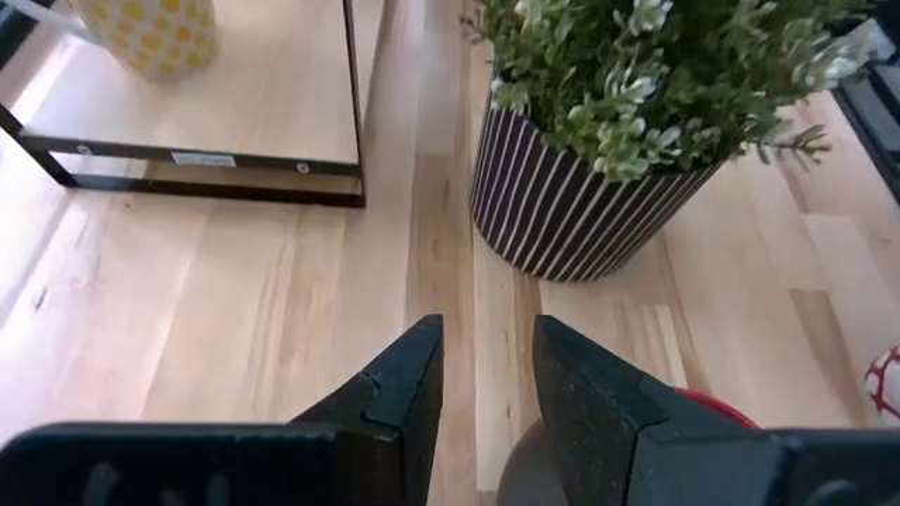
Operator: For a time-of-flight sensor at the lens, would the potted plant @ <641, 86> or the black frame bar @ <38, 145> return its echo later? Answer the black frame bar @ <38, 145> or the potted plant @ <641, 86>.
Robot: The black frame bar
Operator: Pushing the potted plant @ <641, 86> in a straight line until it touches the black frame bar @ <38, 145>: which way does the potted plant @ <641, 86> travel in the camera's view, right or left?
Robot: Left
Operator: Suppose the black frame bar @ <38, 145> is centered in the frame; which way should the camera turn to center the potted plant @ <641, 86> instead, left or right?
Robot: Right
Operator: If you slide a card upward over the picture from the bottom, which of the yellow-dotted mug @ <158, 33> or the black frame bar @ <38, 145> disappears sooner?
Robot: The black frame bar
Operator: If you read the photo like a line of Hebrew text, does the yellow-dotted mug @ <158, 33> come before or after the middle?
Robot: After
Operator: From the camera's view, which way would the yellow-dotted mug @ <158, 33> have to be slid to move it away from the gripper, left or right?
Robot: Left
